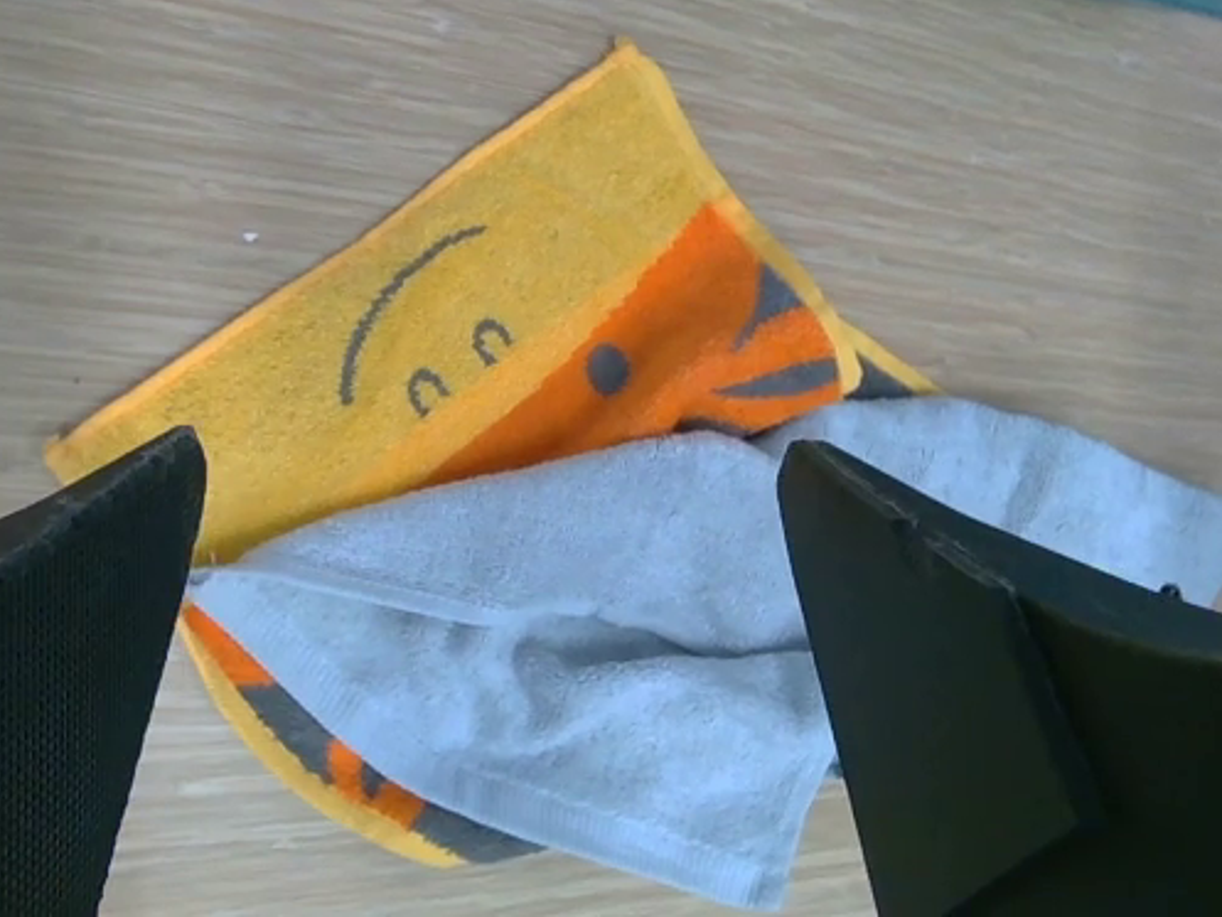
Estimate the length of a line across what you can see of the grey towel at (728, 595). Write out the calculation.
Physical size ~ 16.4 cm
Opposite edges: (692, 436), (789, 865)
Apparent size = sqrt((789 - 692)**2 + (865 - 436)**2) = 440 px
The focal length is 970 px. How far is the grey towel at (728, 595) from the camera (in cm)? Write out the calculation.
Distance from the camera = focal length * physical size / apparent size = 970 * 16.4 / 440 = 36.2 cm
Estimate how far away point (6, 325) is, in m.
0.284
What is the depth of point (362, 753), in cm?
32.0
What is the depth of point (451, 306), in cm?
33.3
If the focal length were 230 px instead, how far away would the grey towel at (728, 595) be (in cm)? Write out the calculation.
Distance from the camera = focal length * physical size / apparent size = 230 * 16.4 / 440 = 8.6 cm
